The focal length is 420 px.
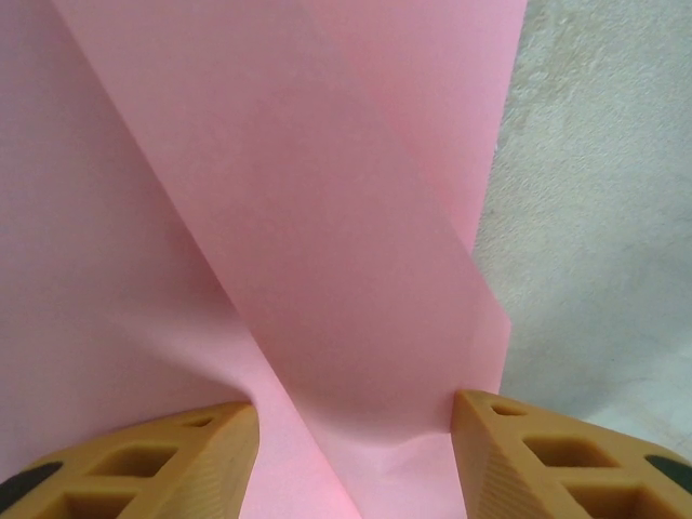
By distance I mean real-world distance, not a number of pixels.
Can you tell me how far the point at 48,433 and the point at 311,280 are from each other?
5.2 cm

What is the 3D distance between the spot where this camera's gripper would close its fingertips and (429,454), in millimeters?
27

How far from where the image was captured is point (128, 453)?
71 millimetres

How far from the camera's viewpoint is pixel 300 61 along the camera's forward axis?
6.4 cm

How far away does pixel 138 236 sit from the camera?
0.213 ft

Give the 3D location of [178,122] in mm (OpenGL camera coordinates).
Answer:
(-23, 19, -60)

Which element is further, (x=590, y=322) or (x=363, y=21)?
(x=590, y=322)

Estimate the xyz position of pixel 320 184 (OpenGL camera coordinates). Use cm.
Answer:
(-0.4, 1.2, -7.1)

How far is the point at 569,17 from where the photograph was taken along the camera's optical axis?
85mm

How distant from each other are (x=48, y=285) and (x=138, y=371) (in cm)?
2.1

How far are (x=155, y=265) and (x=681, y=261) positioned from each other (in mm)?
187

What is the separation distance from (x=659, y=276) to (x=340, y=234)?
0.15m

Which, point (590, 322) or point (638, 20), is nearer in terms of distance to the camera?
point (638, 20)

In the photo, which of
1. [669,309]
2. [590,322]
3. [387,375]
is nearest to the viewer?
[387,375]

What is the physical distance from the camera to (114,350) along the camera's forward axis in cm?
7.1

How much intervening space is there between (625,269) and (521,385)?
5.3 cm

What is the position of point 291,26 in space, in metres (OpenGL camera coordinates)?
(-0.007, 0.034, -0.061)

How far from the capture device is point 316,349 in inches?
3.17

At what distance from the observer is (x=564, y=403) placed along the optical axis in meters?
0.17

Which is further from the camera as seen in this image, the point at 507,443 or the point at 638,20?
the point at 638,20

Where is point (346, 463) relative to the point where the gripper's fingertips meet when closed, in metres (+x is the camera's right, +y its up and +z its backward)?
(0.000, -0.015, -0.006)

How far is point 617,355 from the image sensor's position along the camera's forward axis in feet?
0.56

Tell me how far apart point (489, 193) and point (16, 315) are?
0.303 ft

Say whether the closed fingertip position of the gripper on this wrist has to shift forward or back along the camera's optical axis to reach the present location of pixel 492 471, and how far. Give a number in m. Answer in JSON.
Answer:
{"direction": "back", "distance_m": 0.024}

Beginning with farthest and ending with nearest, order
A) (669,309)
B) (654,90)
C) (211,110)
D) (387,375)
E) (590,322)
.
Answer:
(669,309), (590,322), (654,90), (387,375), (211,110)

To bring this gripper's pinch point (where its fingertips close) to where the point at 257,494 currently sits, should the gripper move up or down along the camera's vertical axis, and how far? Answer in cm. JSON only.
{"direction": "down", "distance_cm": 2.3}

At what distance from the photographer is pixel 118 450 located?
70 millimetres
